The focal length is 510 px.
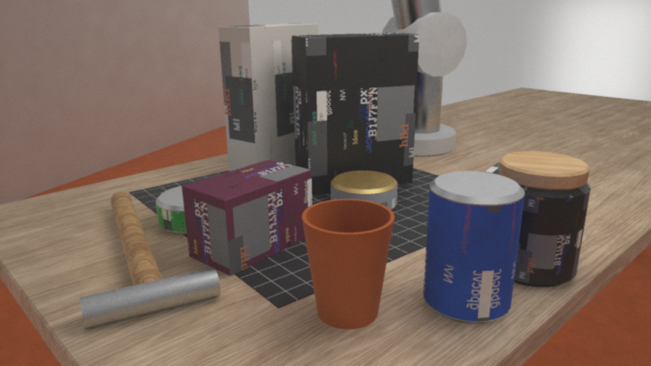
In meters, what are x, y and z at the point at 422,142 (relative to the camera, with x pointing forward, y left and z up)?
(0.876, -0.165, 0.069)

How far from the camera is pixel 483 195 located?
0.389 meters

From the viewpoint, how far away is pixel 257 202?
0.503 meters

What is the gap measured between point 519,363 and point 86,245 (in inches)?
17.81

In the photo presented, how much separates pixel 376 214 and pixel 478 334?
124 mm

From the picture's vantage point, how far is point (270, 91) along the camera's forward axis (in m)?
0.729

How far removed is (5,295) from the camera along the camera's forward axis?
2.234m

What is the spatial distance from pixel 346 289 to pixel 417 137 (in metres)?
0.525

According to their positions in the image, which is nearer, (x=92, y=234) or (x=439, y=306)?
(x=439, y=306)

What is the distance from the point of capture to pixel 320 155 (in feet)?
2.269

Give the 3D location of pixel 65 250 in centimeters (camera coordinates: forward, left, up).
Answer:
(55.7, 28.2, -7.3)

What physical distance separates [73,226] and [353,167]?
1.189 ft

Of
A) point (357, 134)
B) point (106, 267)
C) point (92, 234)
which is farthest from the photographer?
point (357, 134)

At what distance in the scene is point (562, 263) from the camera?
0.460m

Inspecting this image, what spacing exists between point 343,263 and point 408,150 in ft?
1.241

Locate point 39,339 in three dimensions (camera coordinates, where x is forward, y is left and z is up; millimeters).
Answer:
(1930, 1073, -587)

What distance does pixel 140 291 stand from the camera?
0.426 m

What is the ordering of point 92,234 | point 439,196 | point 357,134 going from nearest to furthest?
point 439,196 < point 92,234 < point 357,134

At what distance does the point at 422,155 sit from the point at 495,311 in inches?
19.48

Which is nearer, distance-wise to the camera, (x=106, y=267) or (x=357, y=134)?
(x=106, y=267)

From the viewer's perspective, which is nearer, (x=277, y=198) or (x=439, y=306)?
(x=439, y=306)

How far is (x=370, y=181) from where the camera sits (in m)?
0.653

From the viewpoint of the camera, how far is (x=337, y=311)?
409 millimetres
